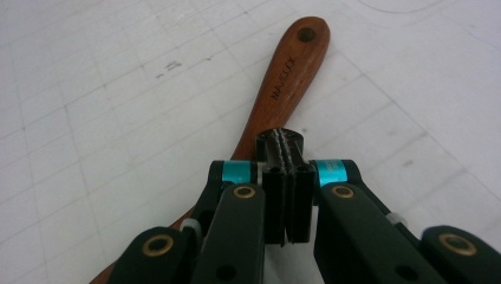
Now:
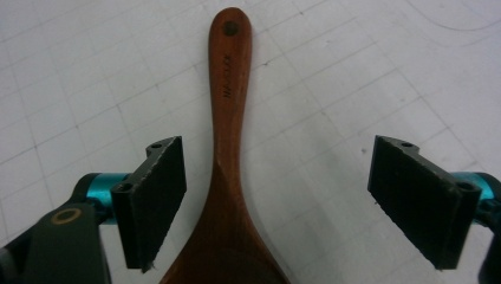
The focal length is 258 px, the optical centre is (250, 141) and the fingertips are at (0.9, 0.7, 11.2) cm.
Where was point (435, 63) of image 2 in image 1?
[377, 43]
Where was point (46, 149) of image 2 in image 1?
out of view
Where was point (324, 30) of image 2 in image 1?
[266, 24]
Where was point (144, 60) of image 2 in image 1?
[96, 65]
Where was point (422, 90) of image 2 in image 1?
[364, 68]
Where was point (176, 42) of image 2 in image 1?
[128, 47]
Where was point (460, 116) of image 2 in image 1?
[405, 89]
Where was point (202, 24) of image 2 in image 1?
[153, 30]
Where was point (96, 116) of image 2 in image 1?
[43, 117]
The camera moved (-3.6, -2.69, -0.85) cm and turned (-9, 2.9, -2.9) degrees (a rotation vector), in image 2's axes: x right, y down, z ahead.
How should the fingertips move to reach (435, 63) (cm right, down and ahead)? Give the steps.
In image 1: (377, 43)
Lens distortion: small
With the camera's turn undone = (377, 43) rotated by (9, -2.9, 2.9) degrees = (376, 3)
Disparity in y = 3 - 63 = -60 px
Pixels from centre = 3 - 141 = -138 px
Depth = (focal length * move down - pixels from centre * move ahead) / disparity = (258 * (-2.69) - (-138) * (-0.85)) / (-60) = (-694.02 - 117.3) / (-60) = -811.32 / (-60) = 13.5 cm
Right of the camera = (x - centre x) * depth / focal length = (435 - 250) * 13.5 / 258 = 9.7 cm
Down from the camera = (y - centre y) * depth / focal length = (63 - 141) * 13.5 / 258 = -4.1 cm
From the fingertips = (right, down, depth) - fingertips = (9.7, -4.1, 13.5) - (0.9, 0.7, 11.2) = (8.8, -4.8, 2.3) cm
Would the fingertips close on that exact spot? no
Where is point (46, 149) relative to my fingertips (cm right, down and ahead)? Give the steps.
In image 1: out of view, so can't triangulate
Estimated depth: about 13.6 cm
Right of the camera = (x - centre x) * depth / focal length = (46 - 250) * 13.6 / 258 = -10.8 cm
Down from the camera = (y - centre y) * depth / focal length = (149 - 141) * 13.6 / 258 = 0.4 cm
From the fingertips = (right, down, depth) - fingertips = (-10.8, 0.4, 13.6) - (0.9, 0.7, 11.2) = (-11.7, -0.3, 2.4) cm
Would the fingertips close on that exact spot? no
